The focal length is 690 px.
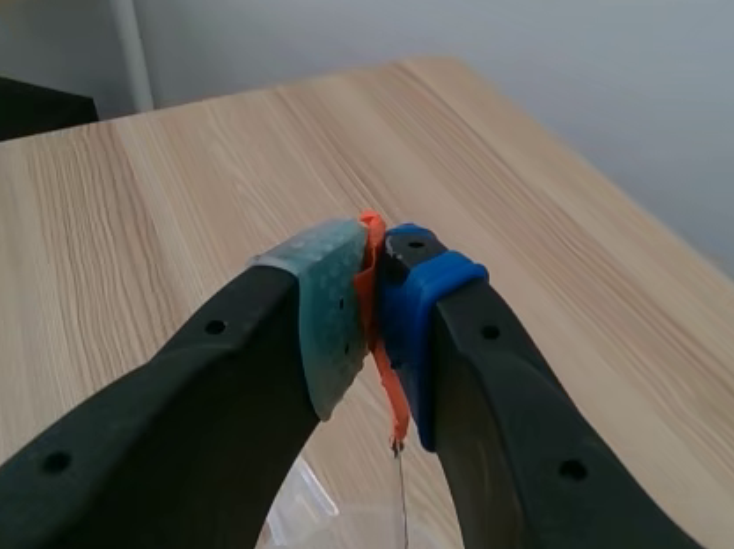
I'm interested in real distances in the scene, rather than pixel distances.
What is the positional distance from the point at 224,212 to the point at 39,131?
70.1cm

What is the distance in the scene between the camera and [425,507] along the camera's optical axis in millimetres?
406

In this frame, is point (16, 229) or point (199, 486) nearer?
point (199, 486)

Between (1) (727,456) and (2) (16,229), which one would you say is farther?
(2) (16,229)

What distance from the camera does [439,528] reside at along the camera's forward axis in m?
0.396

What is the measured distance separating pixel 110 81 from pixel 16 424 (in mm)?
981

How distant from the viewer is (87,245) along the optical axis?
57.0cm

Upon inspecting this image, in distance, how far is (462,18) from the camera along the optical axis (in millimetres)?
983

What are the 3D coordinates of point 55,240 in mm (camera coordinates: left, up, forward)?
(248, 28, 575)

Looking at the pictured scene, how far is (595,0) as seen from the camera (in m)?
0.890

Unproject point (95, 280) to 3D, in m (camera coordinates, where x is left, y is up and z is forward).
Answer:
(0.203, -0.004, 0.542)

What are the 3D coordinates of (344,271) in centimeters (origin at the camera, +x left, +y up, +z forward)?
(0.4, 0.1, 11.6)

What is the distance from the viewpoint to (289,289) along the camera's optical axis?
10.1cm

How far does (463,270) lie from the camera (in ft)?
0.340

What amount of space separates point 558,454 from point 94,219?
0.585 meters

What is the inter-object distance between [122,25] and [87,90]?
0.190 m

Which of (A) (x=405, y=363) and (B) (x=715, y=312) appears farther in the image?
(B) (x=715, y=312)

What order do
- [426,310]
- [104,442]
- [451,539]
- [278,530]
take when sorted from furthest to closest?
[451,539], [278,530], [426,310], [104,442]

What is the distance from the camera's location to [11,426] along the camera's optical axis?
0.451 metres

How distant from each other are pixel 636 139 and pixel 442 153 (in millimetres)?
483

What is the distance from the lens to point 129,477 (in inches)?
2.72

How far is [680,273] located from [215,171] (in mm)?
417

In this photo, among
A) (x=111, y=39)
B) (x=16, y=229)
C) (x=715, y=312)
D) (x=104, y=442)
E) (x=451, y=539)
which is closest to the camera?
(x=104, y=442)
